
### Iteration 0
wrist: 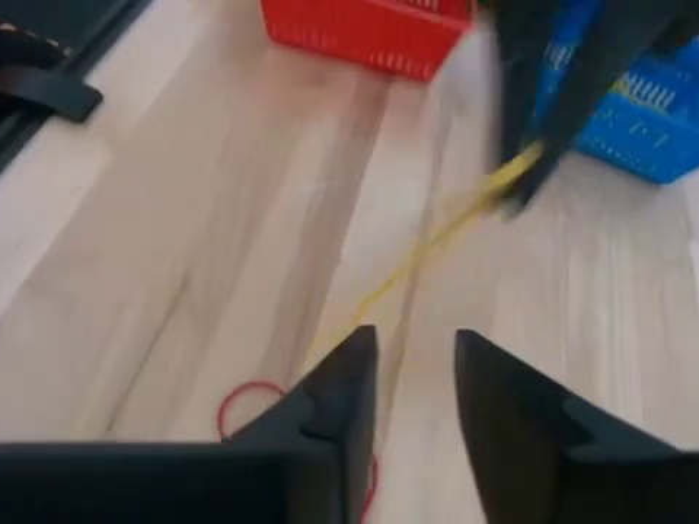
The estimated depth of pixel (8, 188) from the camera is 0.26 m.
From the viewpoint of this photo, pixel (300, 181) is 0.29 m away.

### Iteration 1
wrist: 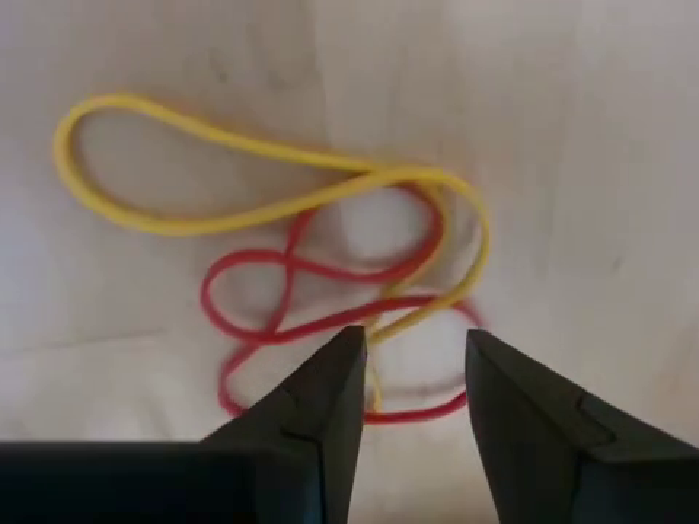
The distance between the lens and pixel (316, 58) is 0.09 m.
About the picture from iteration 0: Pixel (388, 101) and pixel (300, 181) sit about 0.10 m from each other.
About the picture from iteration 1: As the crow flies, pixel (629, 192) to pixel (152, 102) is 0.10 m.
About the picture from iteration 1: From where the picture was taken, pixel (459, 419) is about 0.14 m away.
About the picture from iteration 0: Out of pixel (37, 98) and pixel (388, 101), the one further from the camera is pixel (388, 101).
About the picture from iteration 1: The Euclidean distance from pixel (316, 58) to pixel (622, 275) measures 0.09 m.
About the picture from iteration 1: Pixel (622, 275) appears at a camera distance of 0.12 m.
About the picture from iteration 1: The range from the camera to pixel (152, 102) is 0.09 m.
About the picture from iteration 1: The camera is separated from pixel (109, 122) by 0.09 m.
